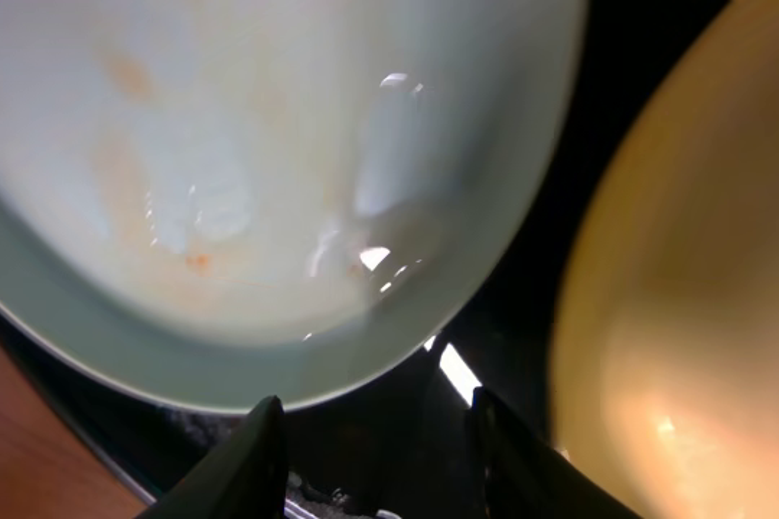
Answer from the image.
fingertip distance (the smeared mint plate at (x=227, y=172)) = 0.070 m.
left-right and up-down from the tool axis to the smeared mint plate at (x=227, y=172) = Left by 0.035 m, up by 0.042 m.
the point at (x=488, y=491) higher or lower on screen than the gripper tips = Lower.
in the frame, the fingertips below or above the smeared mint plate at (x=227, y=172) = Below.
